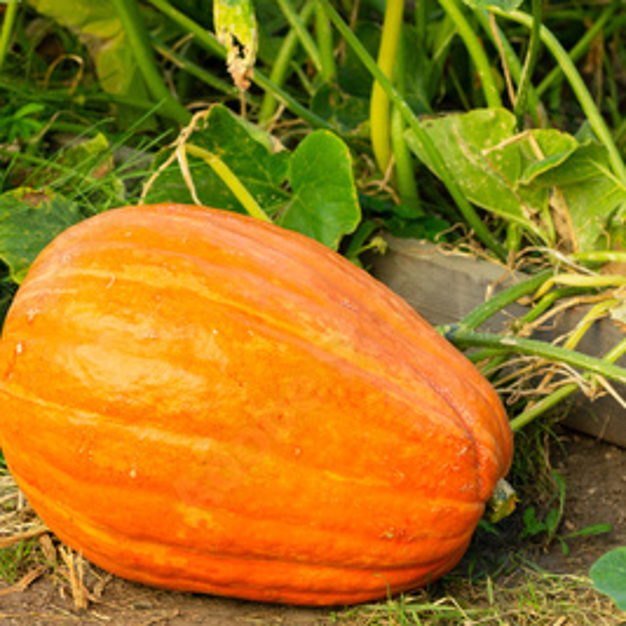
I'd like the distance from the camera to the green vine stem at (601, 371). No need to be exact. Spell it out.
One hundred eighty-two centimetres
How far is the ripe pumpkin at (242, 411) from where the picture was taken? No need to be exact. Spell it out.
One hundred seventy centimetres
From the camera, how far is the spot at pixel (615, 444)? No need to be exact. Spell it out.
Two hundred eleven centimetres
